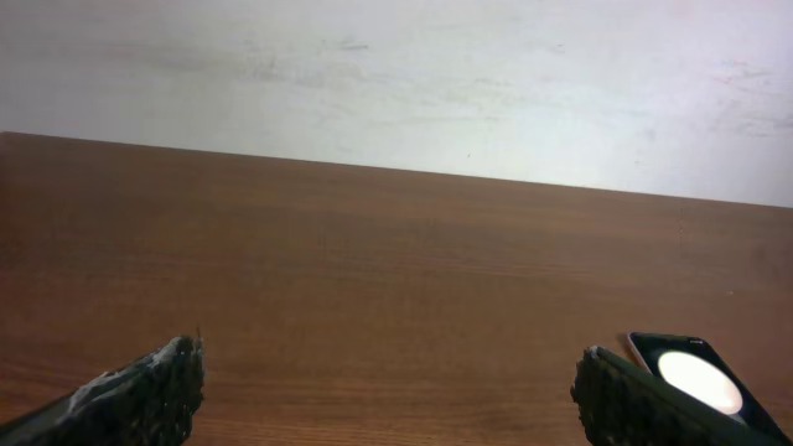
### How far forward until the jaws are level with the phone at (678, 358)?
0.181m

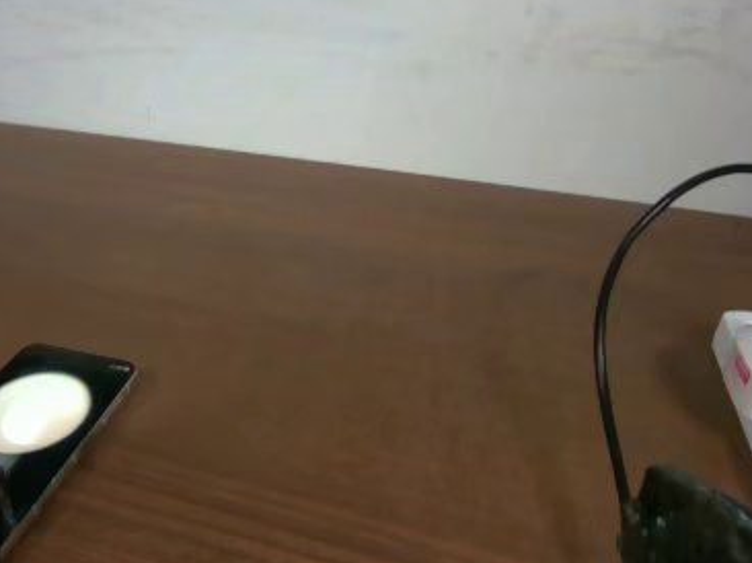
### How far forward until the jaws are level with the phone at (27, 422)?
0.189m

